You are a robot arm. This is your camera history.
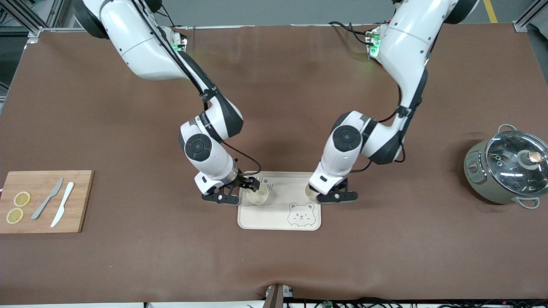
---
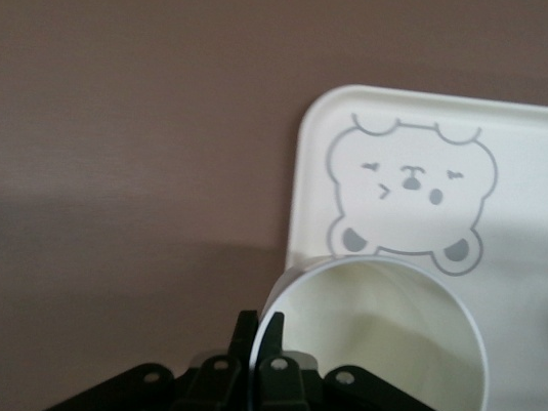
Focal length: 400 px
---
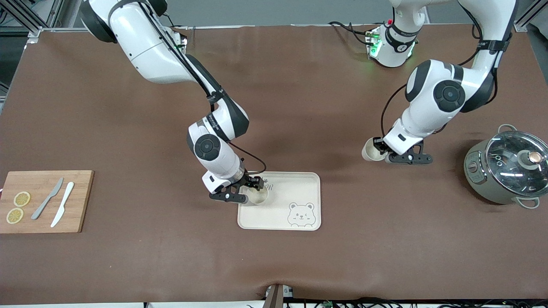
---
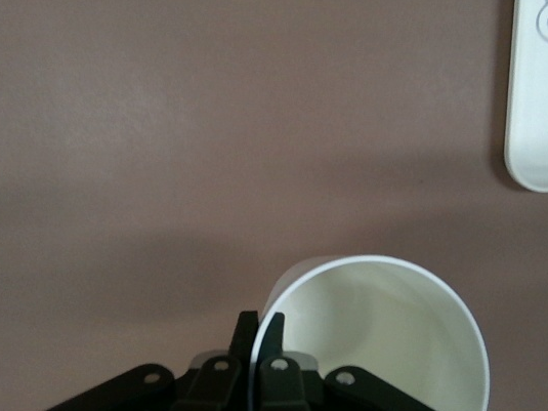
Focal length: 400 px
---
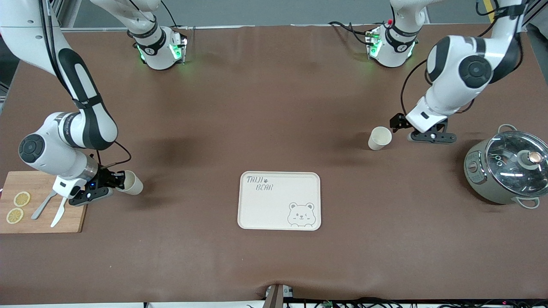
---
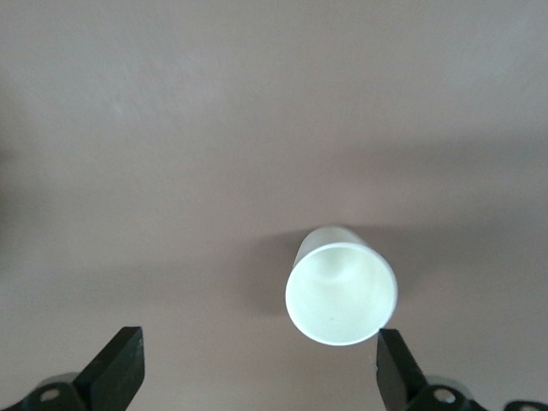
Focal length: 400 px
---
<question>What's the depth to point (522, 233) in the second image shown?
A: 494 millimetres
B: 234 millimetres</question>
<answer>B</answer>
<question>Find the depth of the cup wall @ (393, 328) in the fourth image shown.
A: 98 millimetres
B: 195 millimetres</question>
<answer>B</answer>
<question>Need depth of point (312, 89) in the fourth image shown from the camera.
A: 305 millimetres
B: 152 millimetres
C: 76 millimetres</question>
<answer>A</answer>
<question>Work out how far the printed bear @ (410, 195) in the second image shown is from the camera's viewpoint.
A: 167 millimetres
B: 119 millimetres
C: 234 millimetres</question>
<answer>C</answer>
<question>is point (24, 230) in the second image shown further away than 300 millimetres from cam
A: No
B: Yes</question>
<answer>A</answer>
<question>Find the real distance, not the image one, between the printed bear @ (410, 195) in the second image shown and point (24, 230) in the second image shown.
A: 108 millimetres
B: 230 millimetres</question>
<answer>B</answer>
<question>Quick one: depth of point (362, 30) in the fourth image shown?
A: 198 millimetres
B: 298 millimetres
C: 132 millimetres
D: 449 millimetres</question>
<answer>B</answer>
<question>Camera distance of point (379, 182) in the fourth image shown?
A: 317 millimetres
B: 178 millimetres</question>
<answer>A</answer>
